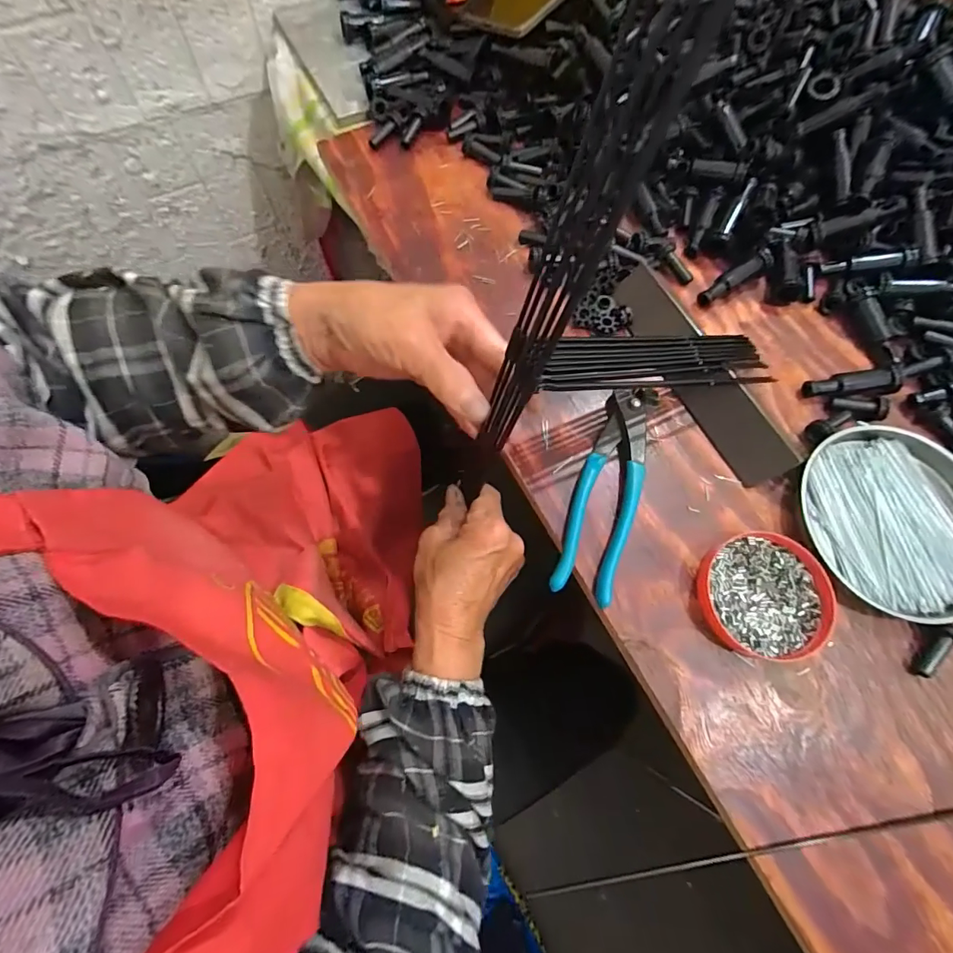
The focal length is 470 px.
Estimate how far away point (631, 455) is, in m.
0.325
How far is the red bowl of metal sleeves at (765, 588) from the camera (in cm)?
30.8
